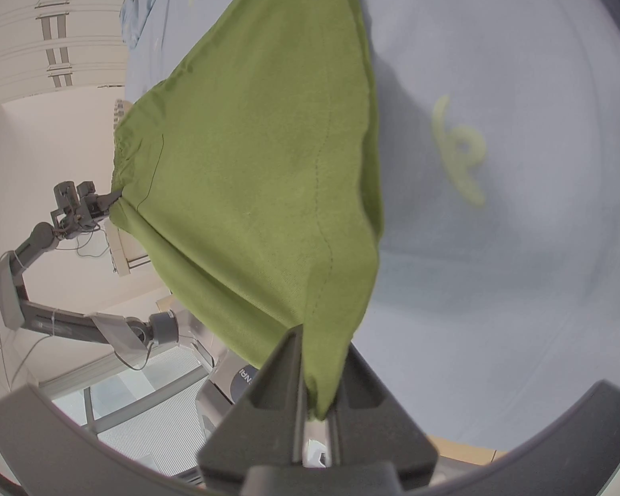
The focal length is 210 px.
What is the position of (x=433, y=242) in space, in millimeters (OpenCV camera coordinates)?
(62, -2, 95)

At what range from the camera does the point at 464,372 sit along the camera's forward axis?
0.329 feet

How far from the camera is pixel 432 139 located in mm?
79

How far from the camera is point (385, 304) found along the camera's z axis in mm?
125

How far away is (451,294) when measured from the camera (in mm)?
96

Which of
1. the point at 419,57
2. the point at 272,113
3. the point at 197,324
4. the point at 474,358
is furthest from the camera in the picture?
the point at 197,324

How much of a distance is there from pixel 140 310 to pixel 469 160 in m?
3.766

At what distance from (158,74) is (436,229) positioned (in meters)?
0.548

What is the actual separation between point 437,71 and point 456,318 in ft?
0.414

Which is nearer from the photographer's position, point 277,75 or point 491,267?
point 491,267

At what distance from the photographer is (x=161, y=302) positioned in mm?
2783

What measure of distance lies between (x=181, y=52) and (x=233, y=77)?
0.220 meters

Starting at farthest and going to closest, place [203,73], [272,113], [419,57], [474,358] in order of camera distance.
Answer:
1. [203,73]
2. [272,113]
3. [474,358]
4. [419,57]

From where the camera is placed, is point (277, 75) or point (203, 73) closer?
point (277, 75)

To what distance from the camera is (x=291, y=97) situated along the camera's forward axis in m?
0.111

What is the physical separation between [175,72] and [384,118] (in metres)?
0.273

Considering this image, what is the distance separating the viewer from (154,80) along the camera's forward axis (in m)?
0.298

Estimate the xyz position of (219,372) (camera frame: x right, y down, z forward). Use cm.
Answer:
(-15.4, 21.7, 31.5)

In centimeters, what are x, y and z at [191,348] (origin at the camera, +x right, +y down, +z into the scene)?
(-29.6, 25.9, 45.7)

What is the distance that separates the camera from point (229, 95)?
0.140m

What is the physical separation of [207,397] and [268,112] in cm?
39.7

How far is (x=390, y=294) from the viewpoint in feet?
0.396

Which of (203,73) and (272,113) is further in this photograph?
(203,73)
